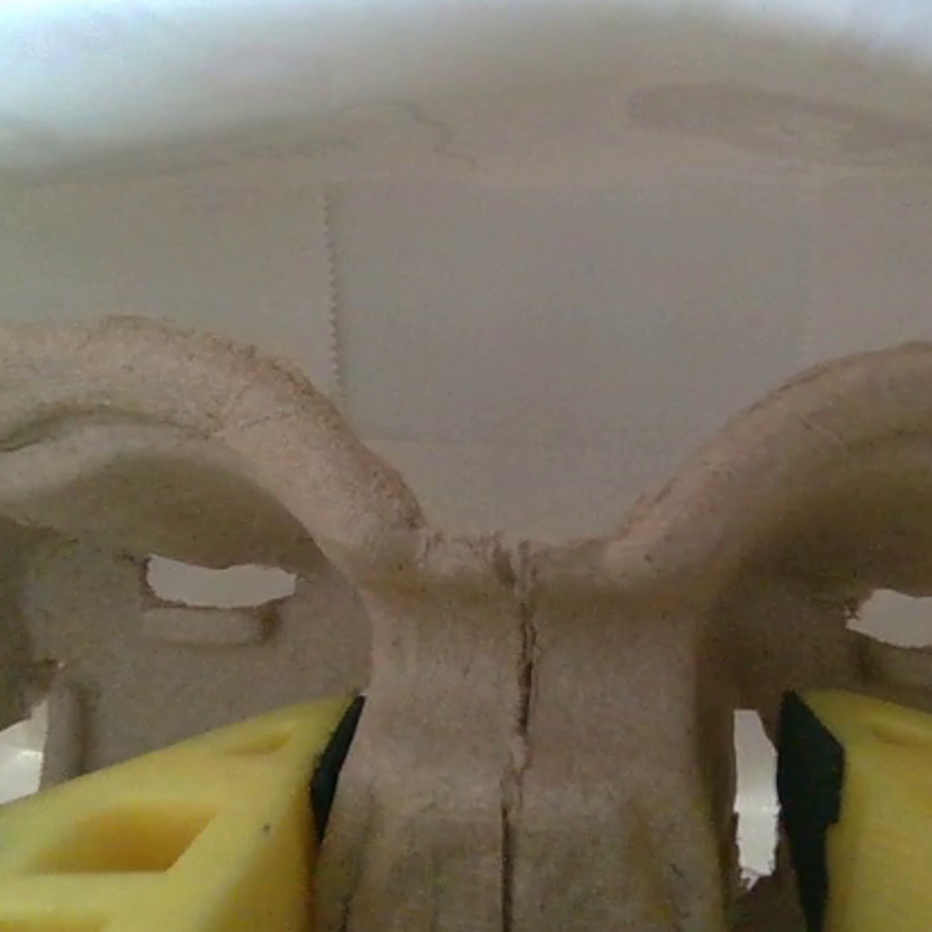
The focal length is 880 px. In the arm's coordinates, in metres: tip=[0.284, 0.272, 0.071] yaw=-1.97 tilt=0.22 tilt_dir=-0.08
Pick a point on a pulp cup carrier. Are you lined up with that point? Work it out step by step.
Pulp cup carrier: pixel (521, 604)
Spot straight below the gripper: (580, 732)
Error right in the image: about -0.004 m
Error up in the image: about 0.021 m
Image right, in the arm's axes = (cos(yaw), sin(yaw)) = (cos(-1.97), sin(-1.97)) = (-0.389, -0.921)
Image up, in the arm's axes = (-sin(yaw), cos(yaw)) = (0.921, -0.389)
Move = error right * image right + error up * image up = -0.004 * (-0.389, -0.921) + 0.021 * (0.921, -0.389) = (0.021, -0.004) m
Target = tip + move = (0.284, 0.272) + (0.021, -0.004) = (0.305, 0.268) m
Distance to move = sqrt(0.021^2 + (-0.004)^2) = 0.021 m
Lined up (within 0.02 m)? 0.021 >= 0.02, so no
